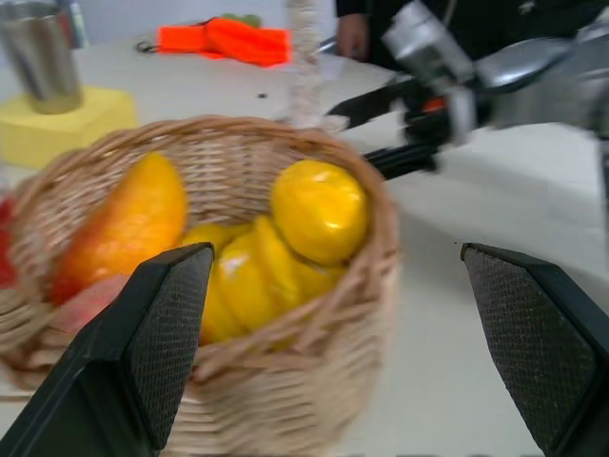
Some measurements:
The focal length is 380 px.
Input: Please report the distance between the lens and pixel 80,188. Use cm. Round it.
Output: About 23 cm from the camera.
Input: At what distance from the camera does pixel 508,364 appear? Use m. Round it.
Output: The depth is 0.08 m.
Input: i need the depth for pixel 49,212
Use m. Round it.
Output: Depth: 0.21 m.
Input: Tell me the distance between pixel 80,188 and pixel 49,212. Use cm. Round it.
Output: roughly 3 cm
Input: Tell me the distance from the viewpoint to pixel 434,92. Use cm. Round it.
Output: Pixel 434,92 sits about 29 cm away.
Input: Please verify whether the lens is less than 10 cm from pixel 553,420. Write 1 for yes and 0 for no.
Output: 1
